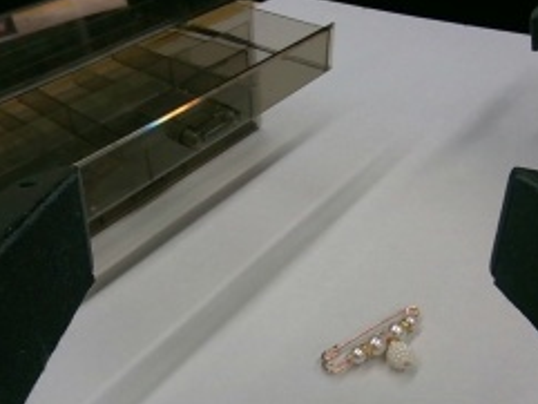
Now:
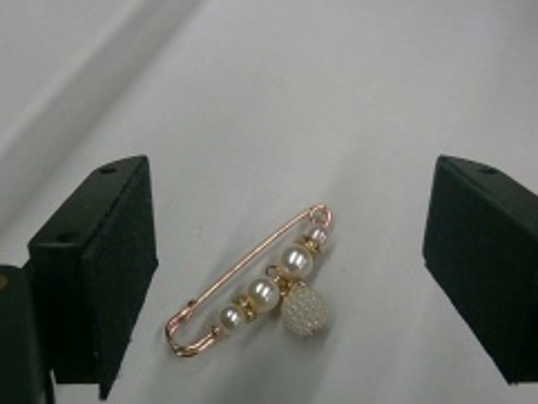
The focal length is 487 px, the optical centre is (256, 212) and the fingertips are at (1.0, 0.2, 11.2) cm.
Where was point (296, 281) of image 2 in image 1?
[396, 340]
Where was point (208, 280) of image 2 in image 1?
[346, 337]
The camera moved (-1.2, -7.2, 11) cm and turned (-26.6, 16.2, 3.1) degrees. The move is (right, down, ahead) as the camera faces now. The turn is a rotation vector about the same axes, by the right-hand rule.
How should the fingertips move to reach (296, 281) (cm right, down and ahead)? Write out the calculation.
In image 1: (396, 340)
Lens distortion: small
Without the rotation = (396, 340) rotated by (26.6, -16.2, -3.1) degrees = (252, 104)
Shift in y = 104 - 281 = -177 px
Pixels from centre = 104 - 212 = -108 px
Depth = (focal length · move down - pixels from centre · move ahead) / shift = (487 · (-7.2) - (-108) · 11) / (-177) = (-3506.4 - (-1188)) / (-177) = -2318.4 / (-177) = 13.1 cm
Right of the camera = (x - centre x) · depth / focal length = (296 - 256) · 13.1 / 487 = 1.1 cm
Down from the camera = (y - centre y) · depth / focal length = (281 - 212) · 13.1 / 487 = 1.9 cm
Offset = (right, down, depth) - fingertips = (1.1, 1.9, 13.1) - (1.0, 0.2, 11.2) = (0.1, 1.7, 1.9) cm
Between the fingers? no
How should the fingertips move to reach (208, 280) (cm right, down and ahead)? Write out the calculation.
In image 1: (346, 337)
Lens distortion: small
Without the rotation = (346, 337) rotated by (26.6, -16.2, -3.1) degrees = (205, 104)
Shift in y = 104 - 280 = -176 px
Pixels from centre = 104 - 212 = -108 px
Depth = (focal length · move down - pixels from centre · move ahead) / shift = (487 · (-7.2) - (-108) · 11) / (-176) = (-3506.4 - (-1188)) / (-176) = -2318.4 / (-176) = 13.2 cm
Right of the camera = (x - centre x) · depth / focal length = (208 - 256) · 13.2 / 487 = -1.3 cm
Down from the camera = (y - centre y) · depth / focal length = (280 - 212) · 13.2 / 487 = 1.8 cm
Offset = (right, down, depth) - fingertips = (-1.3, 1.8, 13.2) - (1.0, 0.2, 11.2) = (-2.3, 1.6, 2.0) cm
Between the fingers? no
